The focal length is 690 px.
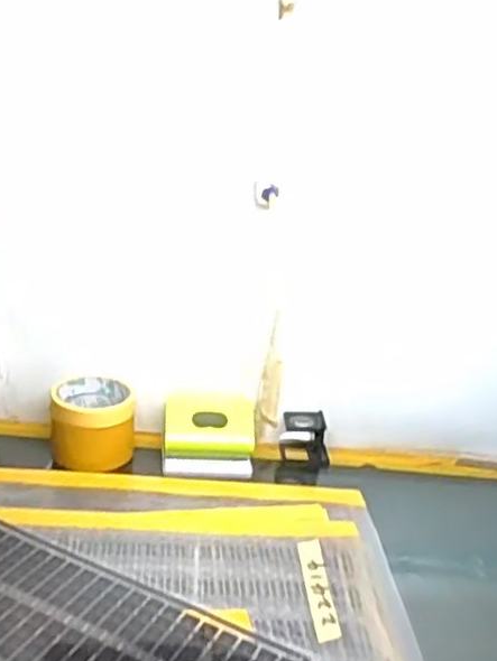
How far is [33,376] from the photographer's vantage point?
0.83 metres

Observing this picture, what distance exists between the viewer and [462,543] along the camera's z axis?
0.94m

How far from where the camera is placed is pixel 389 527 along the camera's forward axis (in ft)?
2.94

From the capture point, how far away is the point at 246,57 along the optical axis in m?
0.92

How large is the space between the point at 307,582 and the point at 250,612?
69mm

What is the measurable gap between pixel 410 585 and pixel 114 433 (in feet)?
1.55

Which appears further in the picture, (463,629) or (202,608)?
(463,629)

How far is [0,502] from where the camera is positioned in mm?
679

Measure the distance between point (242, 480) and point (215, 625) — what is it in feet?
0.80

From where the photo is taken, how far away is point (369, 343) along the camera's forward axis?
1174 mm

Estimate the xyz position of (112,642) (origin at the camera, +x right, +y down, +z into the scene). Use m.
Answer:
(-0.105, 0.242, 0.503)

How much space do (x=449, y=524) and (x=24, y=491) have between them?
56.6 cm

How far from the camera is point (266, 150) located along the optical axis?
1060mm

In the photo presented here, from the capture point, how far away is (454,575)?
37.01 inches

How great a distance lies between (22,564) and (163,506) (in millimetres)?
158

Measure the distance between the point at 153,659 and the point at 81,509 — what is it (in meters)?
0.21

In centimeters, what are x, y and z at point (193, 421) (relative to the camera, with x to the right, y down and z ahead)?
(-6.2, 10.4, 76.3)

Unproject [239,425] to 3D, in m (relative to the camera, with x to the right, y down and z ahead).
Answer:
(-0.011, 0.108, 0.770)

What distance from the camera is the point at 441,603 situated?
36.87 inches
